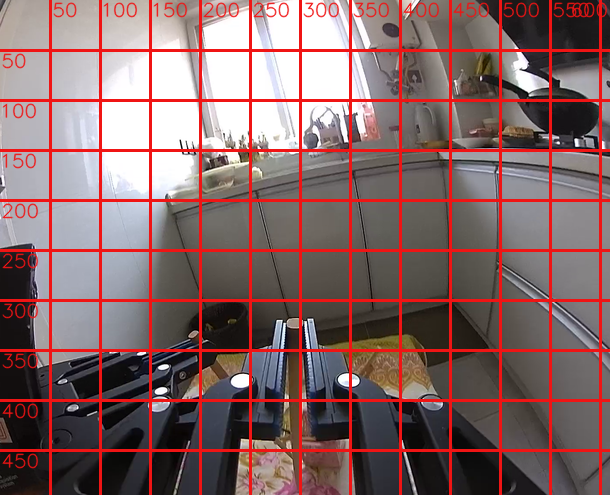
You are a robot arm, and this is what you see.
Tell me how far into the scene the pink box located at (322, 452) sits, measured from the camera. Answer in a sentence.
That's 33.6 cm.
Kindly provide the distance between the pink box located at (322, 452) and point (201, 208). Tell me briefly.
About 103.0 cm apart.
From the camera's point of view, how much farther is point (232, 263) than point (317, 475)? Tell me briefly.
Something like 82.4 cm.
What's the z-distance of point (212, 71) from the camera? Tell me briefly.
About 151.8 cm from the camera.
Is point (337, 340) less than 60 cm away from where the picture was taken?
No
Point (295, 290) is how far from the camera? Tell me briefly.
120.4 cm from the camera.
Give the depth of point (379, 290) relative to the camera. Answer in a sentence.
Its depth is about 120.1 cm.
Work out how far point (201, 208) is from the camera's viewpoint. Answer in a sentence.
It's roughly 109.8 cm from the lens.
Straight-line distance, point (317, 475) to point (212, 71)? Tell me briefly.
Close to 214.2 cm.
